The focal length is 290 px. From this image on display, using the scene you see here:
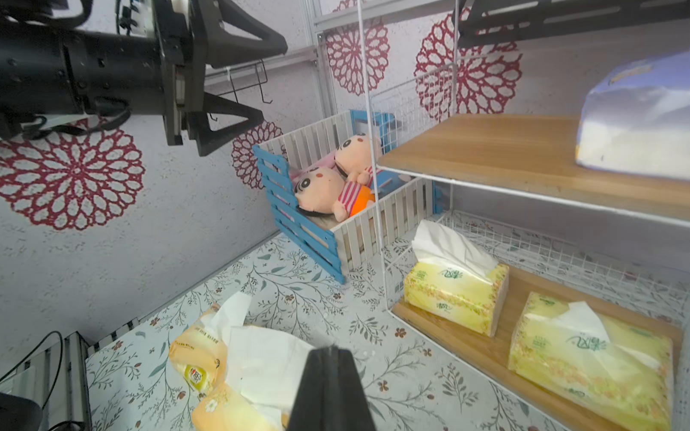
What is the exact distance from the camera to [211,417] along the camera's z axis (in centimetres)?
32.8

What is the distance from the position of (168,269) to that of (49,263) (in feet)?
0.673

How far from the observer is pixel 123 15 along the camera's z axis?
25.6 cm

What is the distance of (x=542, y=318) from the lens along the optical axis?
36.2 cm

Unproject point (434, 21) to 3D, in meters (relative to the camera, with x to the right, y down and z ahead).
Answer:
(0.178, -0.363, 0.571)

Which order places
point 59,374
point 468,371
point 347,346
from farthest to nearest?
point 59,374
point 347,346
point 468,371

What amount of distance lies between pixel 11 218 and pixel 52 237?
0.060 metres

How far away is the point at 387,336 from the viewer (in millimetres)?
450

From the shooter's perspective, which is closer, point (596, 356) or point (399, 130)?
point (596, 356)

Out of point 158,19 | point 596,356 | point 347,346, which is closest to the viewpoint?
point 158,19

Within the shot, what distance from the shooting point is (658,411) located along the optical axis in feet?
0.913

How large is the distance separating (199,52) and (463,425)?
17.07 inches

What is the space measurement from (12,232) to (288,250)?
0.482 metres

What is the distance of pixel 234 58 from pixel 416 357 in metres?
0.404

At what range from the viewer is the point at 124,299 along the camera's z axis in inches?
23.80

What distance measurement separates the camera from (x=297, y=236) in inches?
26.05

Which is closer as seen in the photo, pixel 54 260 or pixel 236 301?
pixel 236 301

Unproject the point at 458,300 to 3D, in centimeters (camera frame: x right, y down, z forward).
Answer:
(15.4, 10.6, 40.5)

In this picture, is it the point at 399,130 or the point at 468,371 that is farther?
the point at 399,130

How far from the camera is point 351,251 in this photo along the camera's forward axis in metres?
0.561

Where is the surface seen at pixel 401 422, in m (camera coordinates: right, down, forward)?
(0.065, 0.227, 0.351)

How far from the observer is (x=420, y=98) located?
0.670m

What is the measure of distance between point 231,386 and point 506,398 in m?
0.327
